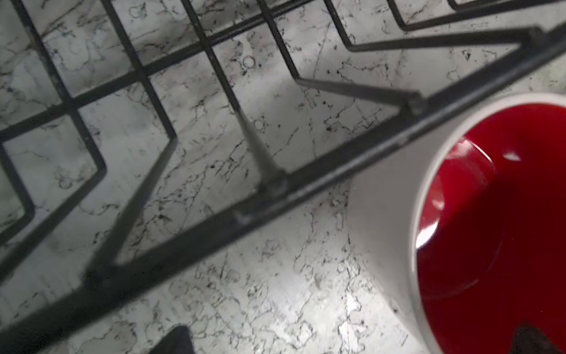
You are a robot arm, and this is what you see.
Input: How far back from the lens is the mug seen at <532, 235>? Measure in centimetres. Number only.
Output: 15.3
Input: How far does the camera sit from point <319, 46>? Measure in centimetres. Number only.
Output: 17.4
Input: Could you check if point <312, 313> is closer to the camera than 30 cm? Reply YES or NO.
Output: YES
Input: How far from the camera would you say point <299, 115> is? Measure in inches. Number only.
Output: 6.9
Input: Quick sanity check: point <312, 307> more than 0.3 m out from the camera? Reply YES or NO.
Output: NO
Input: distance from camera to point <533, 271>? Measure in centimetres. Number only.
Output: 14.8
